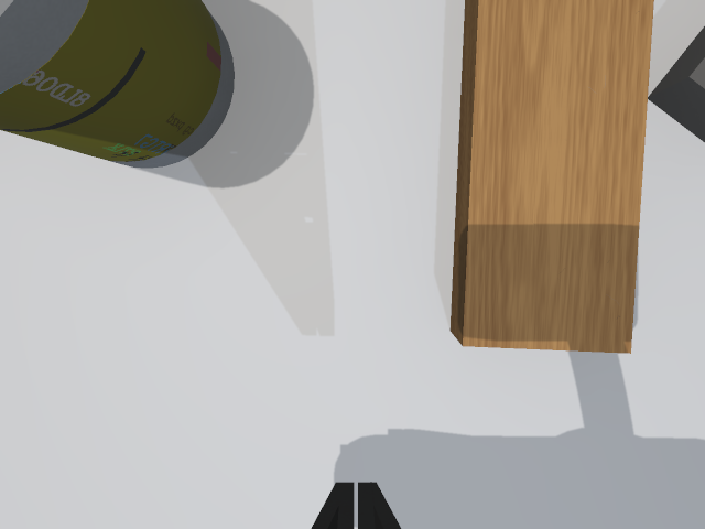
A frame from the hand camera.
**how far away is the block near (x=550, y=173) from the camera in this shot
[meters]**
0.143 m

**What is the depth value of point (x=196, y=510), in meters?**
0.179 m

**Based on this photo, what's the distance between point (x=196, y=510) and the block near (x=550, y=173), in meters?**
0.163 m

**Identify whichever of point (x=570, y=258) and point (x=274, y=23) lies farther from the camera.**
Point (x=274, y=23)

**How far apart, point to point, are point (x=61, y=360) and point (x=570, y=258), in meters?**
0.173 m

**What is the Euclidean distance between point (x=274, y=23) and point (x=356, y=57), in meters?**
0.030 m

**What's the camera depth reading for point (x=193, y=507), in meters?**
0.179 m

